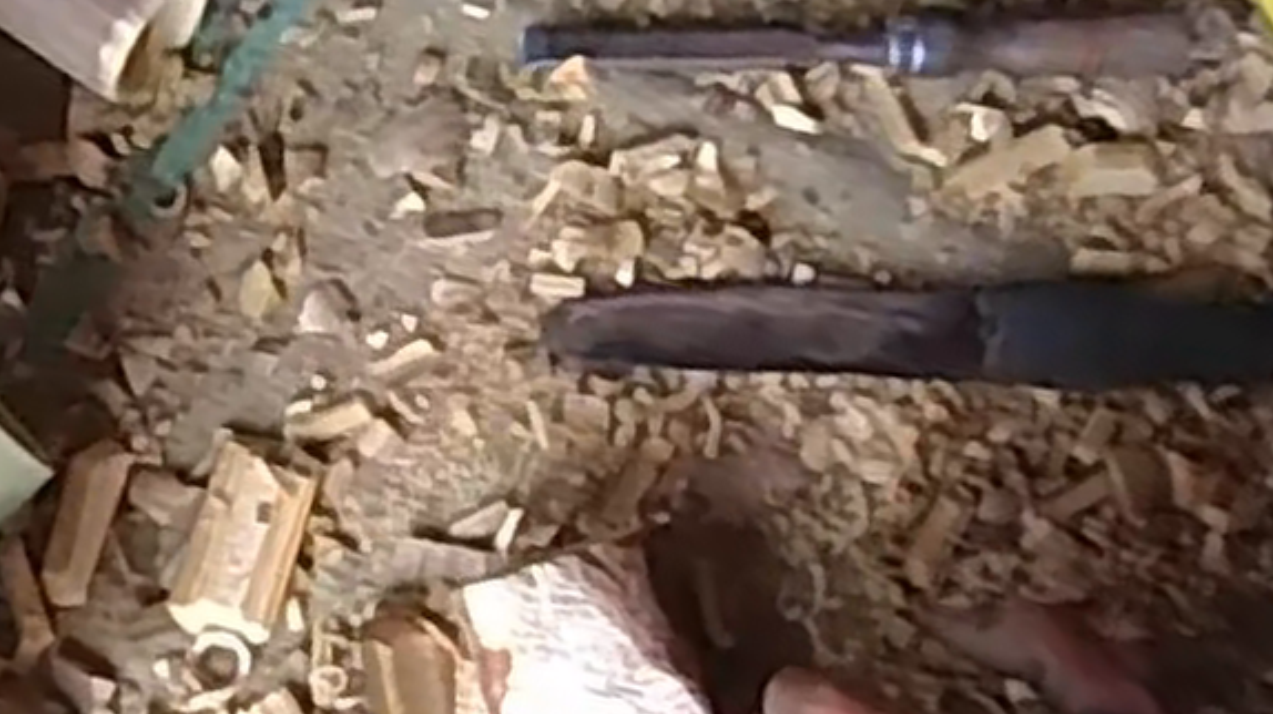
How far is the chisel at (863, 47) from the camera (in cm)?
66.2
